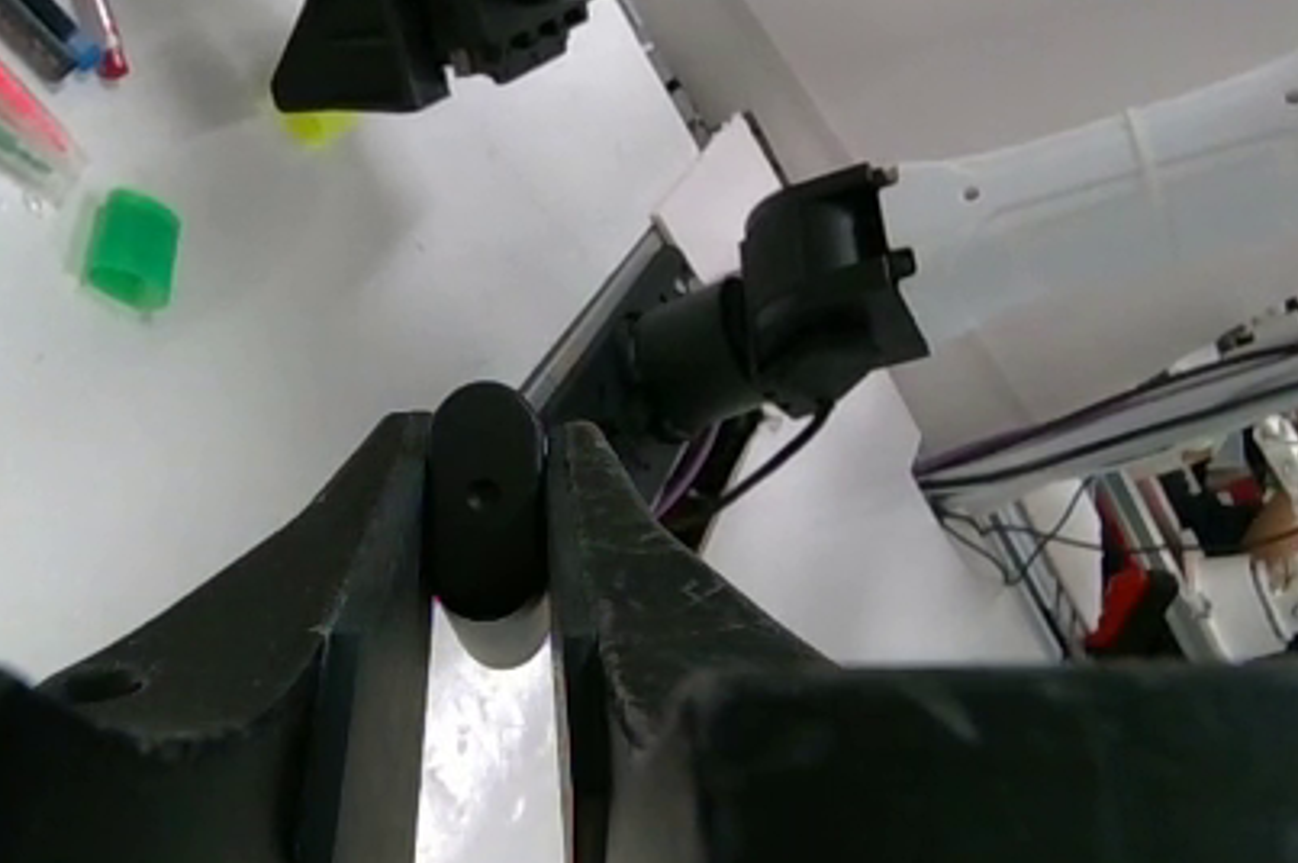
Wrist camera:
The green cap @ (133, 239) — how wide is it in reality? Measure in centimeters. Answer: A gripper closing on the green cap @ (133, 239) needs an opening of about 2.7 centimetres.
